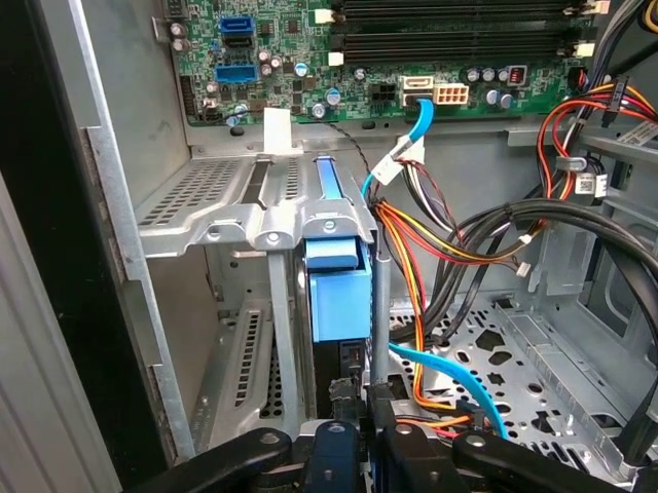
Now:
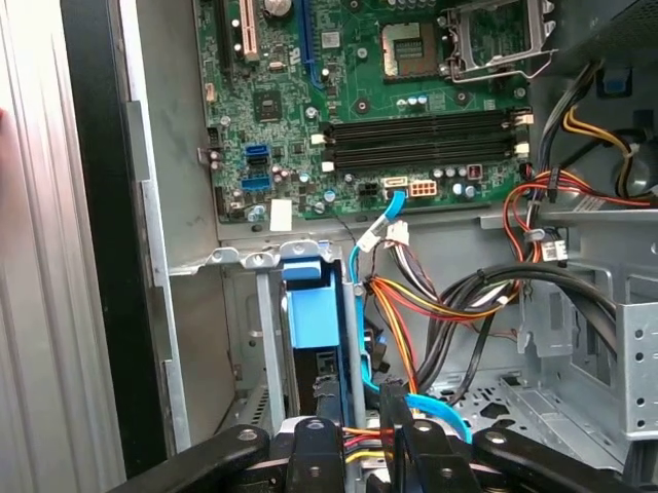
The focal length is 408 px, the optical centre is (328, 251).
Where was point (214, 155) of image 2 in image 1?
[176, 29]
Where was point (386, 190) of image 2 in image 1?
[404, 93]
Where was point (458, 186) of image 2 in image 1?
[493, 93]
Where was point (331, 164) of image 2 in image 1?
[340, 56]
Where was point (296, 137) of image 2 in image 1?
[291, 7]
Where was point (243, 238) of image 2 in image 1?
[219, 144]
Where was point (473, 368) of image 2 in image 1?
[471, 296]
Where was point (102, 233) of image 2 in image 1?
[35, 213]
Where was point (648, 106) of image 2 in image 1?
out of view
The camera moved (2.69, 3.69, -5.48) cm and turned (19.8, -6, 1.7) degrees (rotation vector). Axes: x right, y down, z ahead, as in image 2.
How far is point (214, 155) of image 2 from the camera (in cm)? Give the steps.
In image 1: (176, 29)
Lens distortion: small
Corrected for the turn = (176, 29) rotated by (-19.8, 6, -1.7) degrees = (233, 195)
Disparity in y = 195 - 155 = 40 px
Pixels from centre = 195 - 251 = -56 px
Depth = (focal length * move down - pixels from centre * move ahead) / disparity = (408 * 3.69 - (-56) * (-5.48)) / 40 = (1505.52 - 306.88) / 40 = 1198.64 / 40 = 30.0 cm
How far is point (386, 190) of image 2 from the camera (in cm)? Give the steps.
In image 1: (404, 93)
Lens distortion: small
Corrected for the turn = (404, 93) rotated by (-19.8, 6, -1.7) degrees = (440, 237)
Disparity in x = 440 - 386 = 54 px
Pixels from centre = 440 - 328 = 112 px
Depth = (focal length * move right - pixels from centre * move ahead) / disparity = (408 * 2.69 - 112 * (-5.48)) / 54 = (1097.52 - (-613.76)) / 54 = 1711.28 / 54 = 31.7 cm
